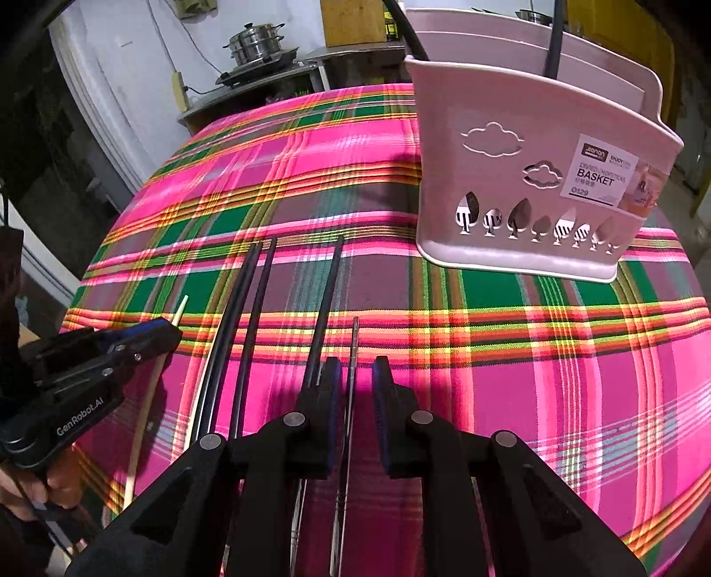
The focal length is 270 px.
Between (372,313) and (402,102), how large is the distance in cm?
33.2

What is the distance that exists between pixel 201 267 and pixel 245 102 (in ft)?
4.48

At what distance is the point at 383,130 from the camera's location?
0.26m

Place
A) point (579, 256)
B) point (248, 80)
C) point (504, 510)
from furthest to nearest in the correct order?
1. point (248, 80)
2. point (579, 256)
3. point (504, 510)

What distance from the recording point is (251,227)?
0.676 ft

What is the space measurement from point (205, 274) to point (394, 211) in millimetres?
150

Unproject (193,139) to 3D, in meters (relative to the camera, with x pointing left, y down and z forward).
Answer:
(0.352, -0.348, 0.446)

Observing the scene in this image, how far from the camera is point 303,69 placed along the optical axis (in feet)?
2.62

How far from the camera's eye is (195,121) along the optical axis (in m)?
1.01

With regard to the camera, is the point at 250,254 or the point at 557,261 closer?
the point at 557,261

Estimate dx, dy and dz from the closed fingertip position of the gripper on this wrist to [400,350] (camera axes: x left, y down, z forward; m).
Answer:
(-0.021, -0.011, 0.002)

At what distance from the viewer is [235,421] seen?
0.413 ft

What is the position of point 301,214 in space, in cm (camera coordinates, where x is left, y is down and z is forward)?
(4.1, -6.5, 20.1)

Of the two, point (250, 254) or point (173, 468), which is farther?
point (250, 254)

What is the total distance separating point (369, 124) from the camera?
27.3 cm

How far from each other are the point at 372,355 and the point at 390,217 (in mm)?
97

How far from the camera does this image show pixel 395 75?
3.415ft

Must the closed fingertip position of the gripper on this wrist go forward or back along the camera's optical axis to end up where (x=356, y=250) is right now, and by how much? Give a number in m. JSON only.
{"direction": "forward", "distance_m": 0.040}

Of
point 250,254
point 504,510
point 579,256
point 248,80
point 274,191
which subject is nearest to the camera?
point 504,510

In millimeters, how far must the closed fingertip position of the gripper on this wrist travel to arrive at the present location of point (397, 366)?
20

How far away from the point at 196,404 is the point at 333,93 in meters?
0.51

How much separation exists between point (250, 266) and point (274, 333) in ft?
0.20

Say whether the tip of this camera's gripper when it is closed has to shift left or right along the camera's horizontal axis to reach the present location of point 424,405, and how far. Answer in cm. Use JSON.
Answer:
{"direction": "right", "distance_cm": 3.1}

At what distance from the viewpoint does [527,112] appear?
6.9cm

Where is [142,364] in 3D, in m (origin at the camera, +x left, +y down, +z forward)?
(0.161, 0.050, 0.157)

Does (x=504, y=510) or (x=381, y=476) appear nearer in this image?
(x=504, y=510)

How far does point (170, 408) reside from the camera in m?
0.14
